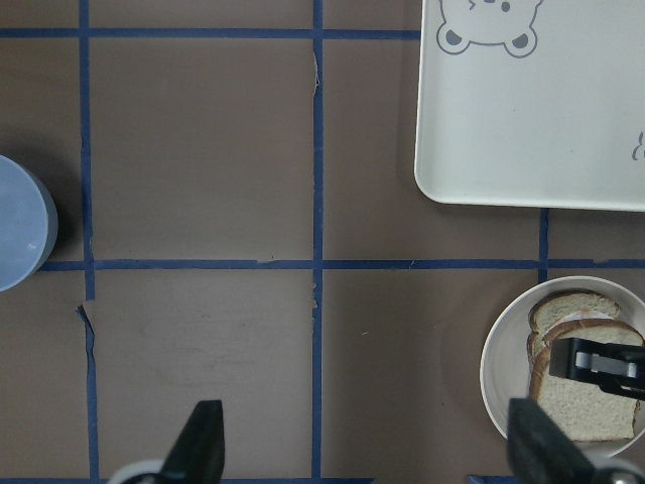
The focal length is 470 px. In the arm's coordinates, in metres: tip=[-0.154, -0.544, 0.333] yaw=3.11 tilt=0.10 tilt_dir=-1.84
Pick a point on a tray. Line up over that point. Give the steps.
Tray: pixel (531, 113)
Going straight down, the gripper lands at: (332, 294)
Offset right in the picture ≈ 0.210 m
Offset up in the picture ≈ 0.187 m
Picture right, in the arm's axes = (cos(yaw), sin(yaw)) = (cos(3.11), sin(3.11)) = (-1.000, 0.032)
Picture up, in the arm's axes = (-sin(yaw), cos(yaw)) = (-0.032, -1.000)
Move = offset right × picture right + offset up × picture up = 0.210 × (-1.000, 0.032) + 0.187 × (-0.032, -1.000) = (-0.216, -0.180) m
Target = tip + move = (-0.154, -0.544) + (-0.216, -0.180) = (-0.370, -0.724) m
Distance to move = √((-0.216)² + (-0.180)²) = 0.281 m
Lined up already (within 0.02 m)? 0.281 ≥ 0.02, so no
